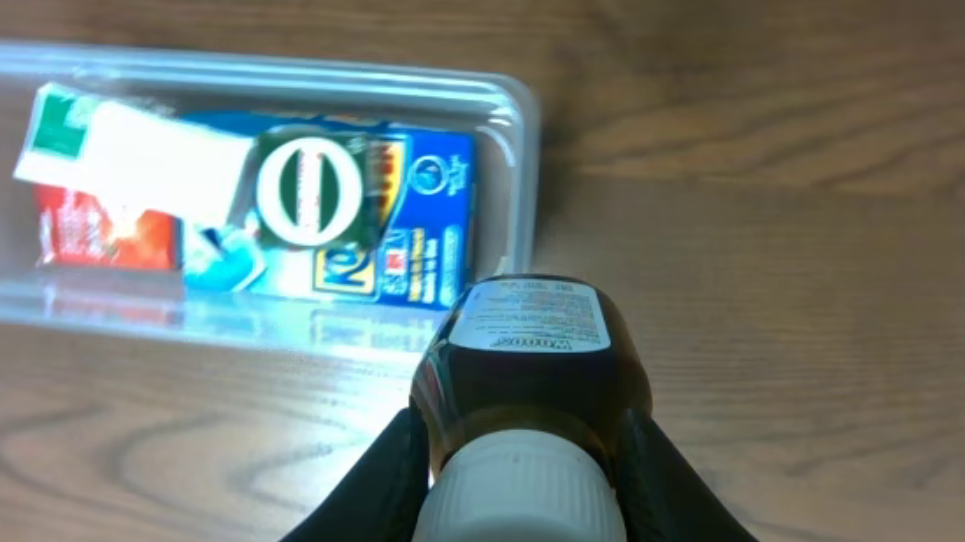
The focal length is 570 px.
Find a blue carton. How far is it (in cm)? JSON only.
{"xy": [411, 272], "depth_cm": 32.7}
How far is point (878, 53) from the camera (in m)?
0.317
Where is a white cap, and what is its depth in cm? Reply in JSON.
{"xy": [520, 507], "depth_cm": 6.9}
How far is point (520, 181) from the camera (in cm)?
34.6
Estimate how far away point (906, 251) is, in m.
0.329
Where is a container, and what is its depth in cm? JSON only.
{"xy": [134, 302], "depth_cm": 35.4}
